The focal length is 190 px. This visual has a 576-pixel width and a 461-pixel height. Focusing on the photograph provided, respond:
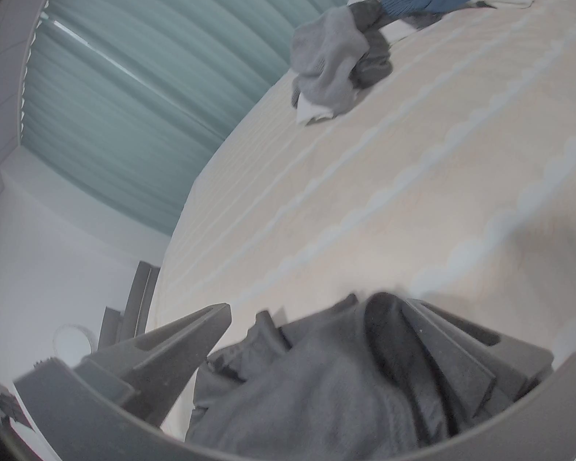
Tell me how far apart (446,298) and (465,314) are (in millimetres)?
14

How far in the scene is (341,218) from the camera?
169mm

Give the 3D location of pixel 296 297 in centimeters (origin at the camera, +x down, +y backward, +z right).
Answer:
(6.3, -17.3, 0.8)

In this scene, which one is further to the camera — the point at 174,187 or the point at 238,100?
the point at 174,187

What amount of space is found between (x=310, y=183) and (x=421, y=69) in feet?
0.695

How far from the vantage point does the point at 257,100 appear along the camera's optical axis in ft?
4.045

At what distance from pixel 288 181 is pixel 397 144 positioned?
0.159 m

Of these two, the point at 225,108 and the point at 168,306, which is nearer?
the point at 168,306

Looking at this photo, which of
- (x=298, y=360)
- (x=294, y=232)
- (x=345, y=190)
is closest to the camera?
(x=298, y=360)

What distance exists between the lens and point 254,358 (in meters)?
0.165

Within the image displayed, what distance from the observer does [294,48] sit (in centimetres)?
23.6

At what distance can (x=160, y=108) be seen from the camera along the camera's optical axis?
1.174 meters

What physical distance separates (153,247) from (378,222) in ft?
8.822

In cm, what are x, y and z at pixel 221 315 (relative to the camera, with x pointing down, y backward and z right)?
(4.2, -9.0, -3.4)

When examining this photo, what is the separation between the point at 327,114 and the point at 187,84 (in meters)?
1.455

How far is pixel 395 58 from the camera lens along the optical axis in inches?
7.72

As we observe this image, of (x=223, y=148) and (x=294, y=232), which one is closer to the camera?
(x=294, y=232)

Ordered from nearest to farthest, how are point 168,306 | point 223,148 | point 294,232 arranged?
point 294,232, point 168,306, point 223,148

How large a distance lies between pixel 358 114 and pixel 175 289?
648 millimetres

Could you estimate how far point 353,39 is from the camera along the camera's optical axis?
0.177 m

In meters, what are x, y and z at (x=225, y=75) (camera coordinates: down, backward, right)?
(-1.078, -1.064, -0.479)

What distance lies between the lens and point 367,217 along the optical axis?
0.485 feet

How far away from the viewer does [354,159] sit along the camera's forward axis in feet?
0.605
